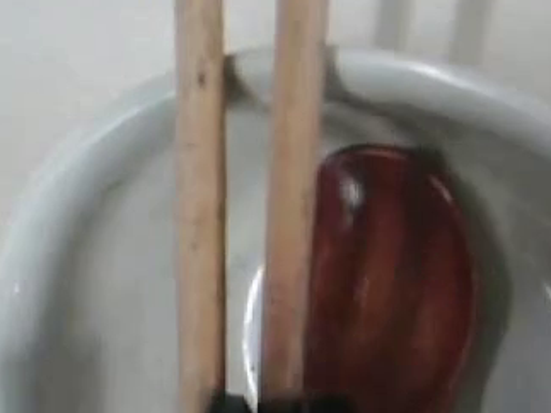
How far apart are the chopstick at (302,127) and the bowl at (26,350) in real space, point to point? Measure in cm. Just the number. 6.9
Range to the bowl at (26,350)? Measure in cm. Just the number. 14.5
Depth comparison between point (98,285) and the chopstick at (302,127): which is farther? point (98,285)
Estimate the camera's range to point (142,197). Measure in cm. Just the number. 14.5
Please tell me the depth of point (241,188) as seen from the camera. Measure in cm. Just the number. 16.8
